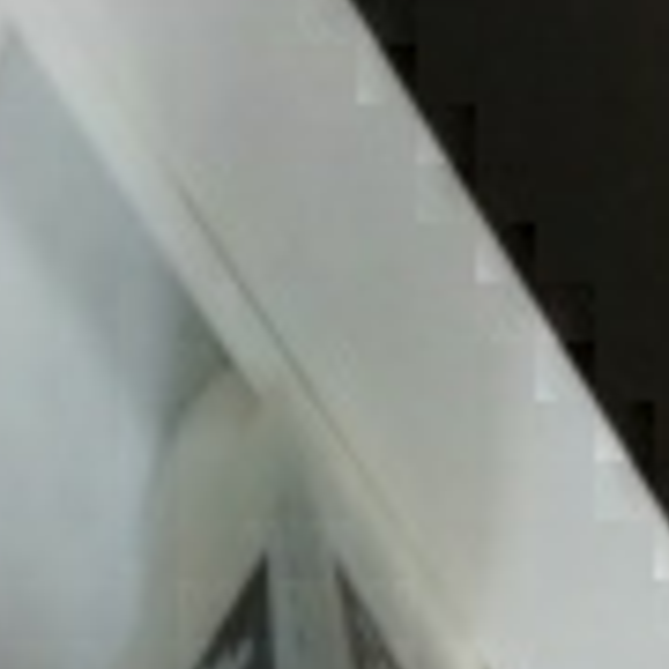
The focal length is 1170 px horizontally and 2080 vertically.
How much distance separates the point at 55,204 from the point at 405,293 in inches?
1.95

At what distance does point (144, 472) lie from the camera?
0.511 feet

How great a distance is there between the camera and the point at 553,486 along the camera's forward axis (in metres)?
0.13

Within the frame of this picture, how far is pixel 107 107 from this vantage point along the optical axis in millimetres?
124

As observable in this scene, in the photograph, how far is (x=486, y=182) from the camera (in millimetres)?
158

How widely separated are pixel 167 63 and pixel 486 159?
5.1cm

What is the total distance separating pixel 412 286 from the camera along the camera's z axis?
12.9 cm

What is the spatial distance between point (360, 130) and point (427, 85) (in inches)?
1.26

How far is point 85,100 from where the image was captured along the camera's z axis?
12.3 centimetres

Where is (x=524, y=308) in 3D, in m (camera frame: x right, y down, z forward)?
(0.021, -0.002, 0.130)

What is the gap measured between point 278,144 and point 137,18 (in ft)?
0.06

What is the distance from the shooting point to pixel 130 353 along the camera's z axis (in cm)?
15.4

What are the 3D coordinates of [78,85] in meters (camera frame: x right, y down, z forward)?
(-0.027, -0.015, 0.123)

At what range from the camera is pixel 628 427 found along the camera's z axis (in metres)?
0.17

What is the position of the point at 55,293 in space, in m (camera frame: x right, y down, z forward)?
(-0.037, -0.003, 0.152)

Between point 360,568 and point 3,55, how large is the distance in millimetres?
65

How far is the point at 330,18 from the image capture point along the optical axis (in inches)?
4.89
